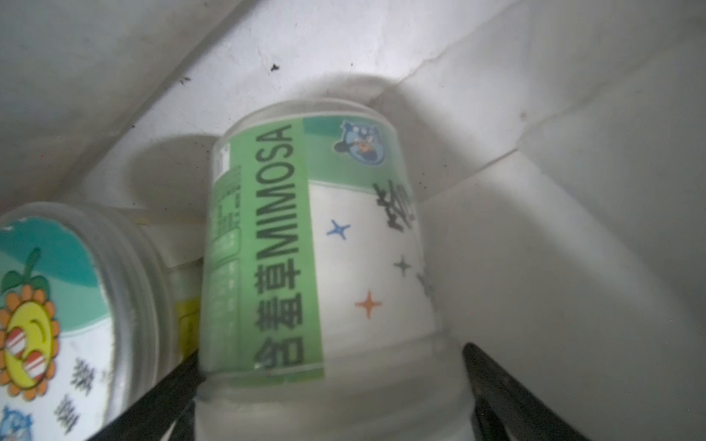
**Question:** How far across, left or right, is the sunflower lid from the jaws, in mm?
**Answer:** Left: 87 mm.

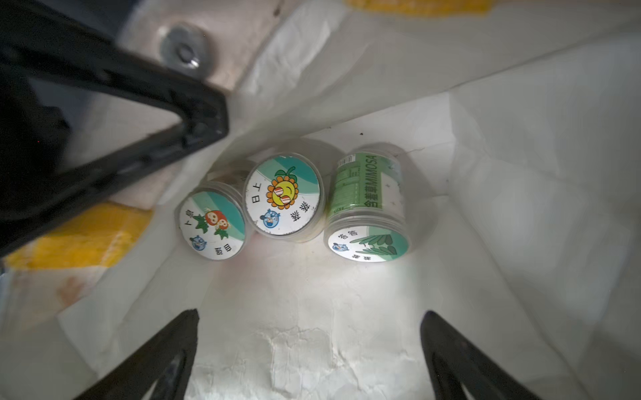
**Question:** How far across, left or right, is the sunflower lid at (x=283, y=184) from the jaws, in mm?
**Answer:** Left: 27 mm.

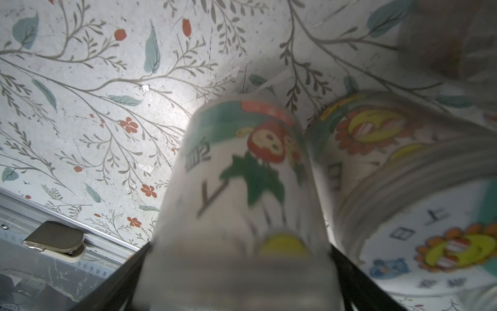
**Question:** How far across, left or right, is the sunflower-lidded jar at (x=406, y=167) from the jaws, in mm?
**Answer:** Right: 65 mm.

